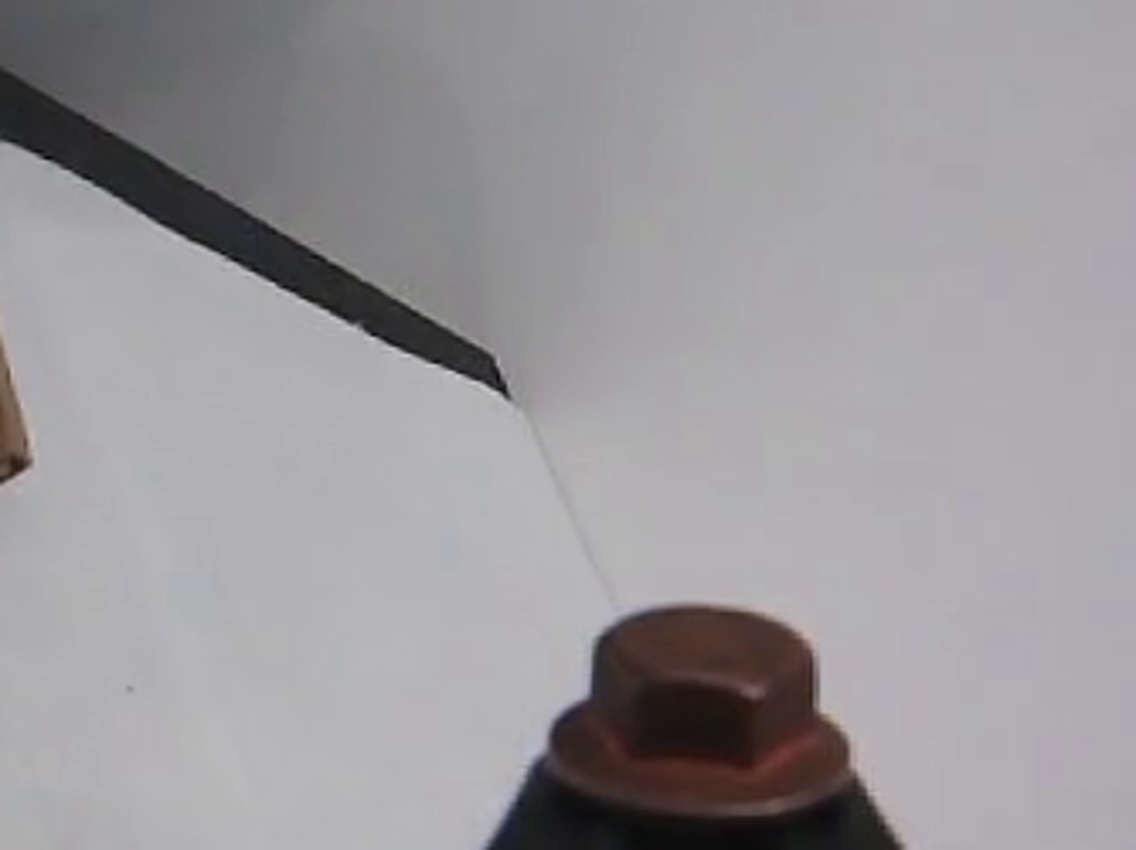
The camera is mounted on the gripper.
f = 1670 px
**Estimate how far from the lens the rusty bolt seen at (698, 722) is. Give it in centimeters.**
The depth is 10.8 centimeters.

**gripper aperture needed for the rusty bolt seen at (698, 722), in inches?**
Around 0.7 inches across.

